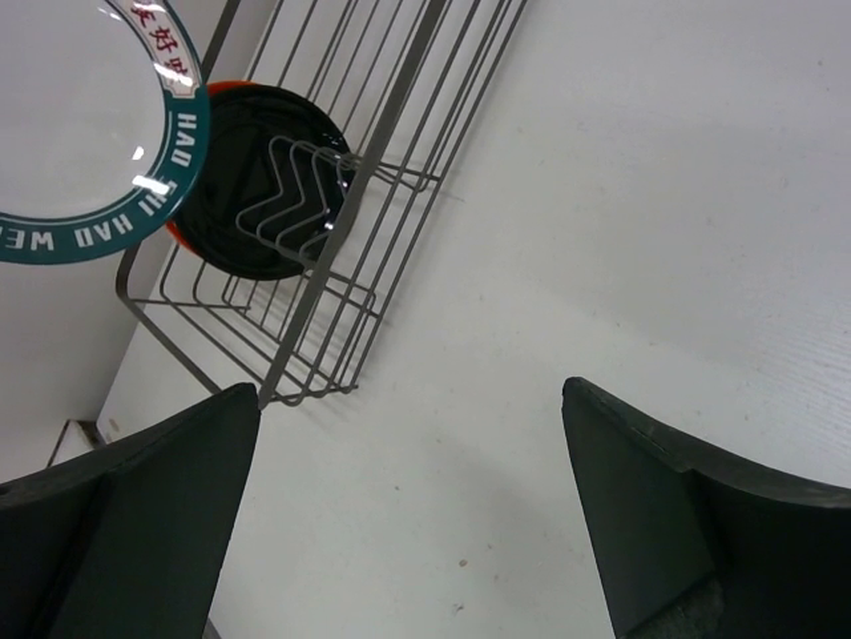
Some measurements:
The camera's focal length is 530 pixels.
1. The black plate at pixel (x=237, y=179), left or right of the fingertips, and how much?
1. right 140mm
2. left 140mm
2
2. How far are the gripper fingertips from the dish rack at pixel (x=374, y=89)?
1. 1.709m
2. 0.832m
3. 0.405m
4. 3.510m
3
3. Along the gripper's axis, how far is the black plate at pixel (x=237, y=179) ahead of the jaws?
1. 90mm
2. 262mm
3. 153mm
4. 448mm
2
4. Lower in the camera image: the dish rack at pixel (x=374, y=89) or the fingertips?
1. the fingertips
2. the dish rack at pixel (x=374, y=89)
1
